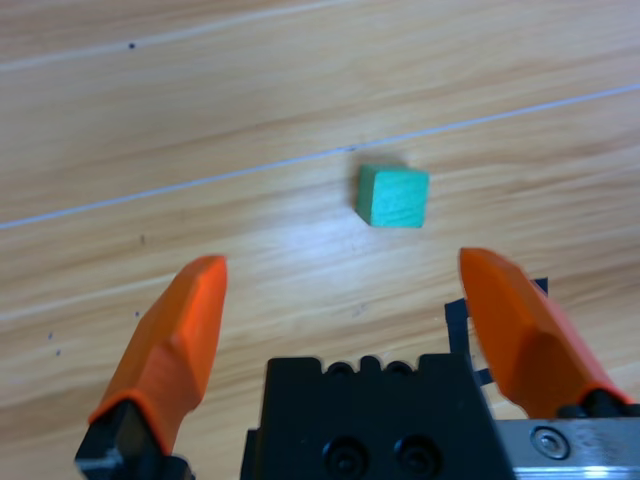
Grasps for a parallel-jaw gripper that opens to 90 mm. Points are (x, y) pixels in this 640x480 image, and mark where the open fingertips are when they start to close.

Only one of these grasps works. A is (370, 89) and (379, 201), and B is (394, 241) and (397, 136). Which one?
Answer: B

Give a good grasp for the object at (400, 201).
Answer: [[386, 239], [387, 139]]

